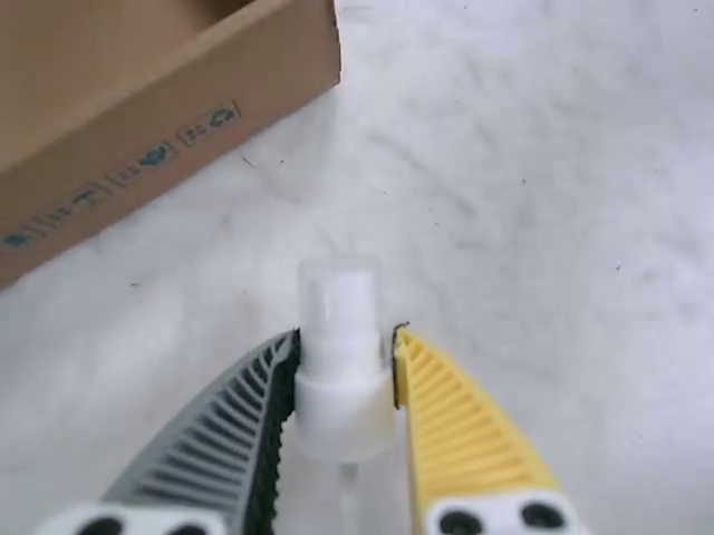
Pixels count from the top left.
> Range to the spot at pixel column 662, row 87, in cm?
17.5 centimeters or so.
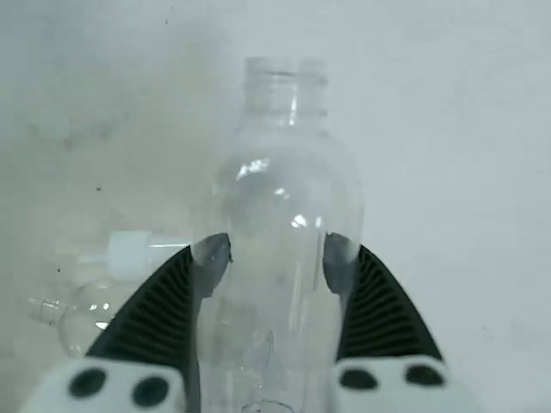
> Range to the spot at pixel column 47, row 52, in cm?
14.9 centimeters or so.
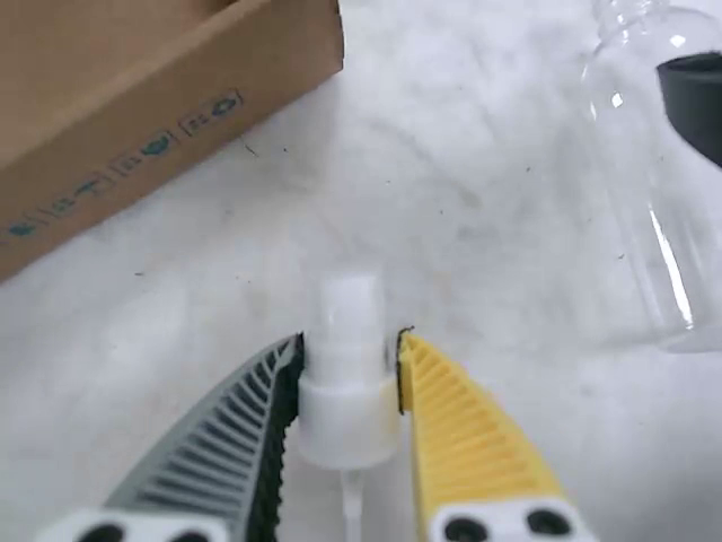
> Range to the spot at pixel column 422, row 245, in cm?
17.8 centimeters or so.
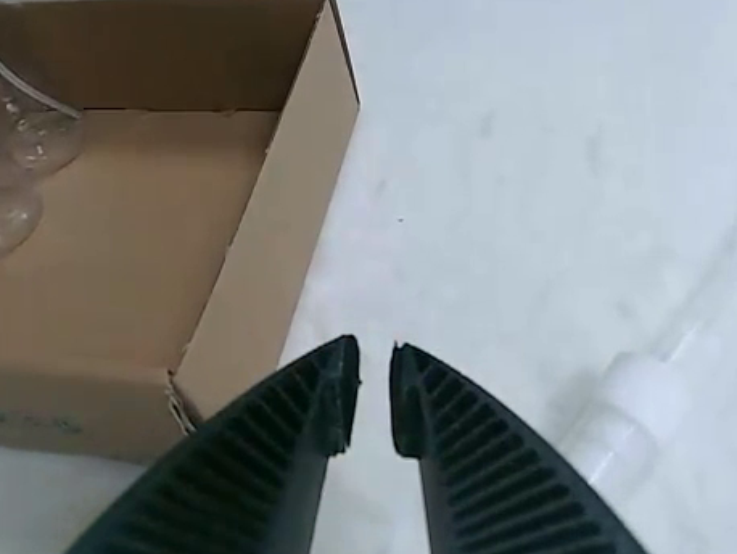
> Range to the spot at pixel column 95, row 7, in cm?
28.0 centimeters or so.
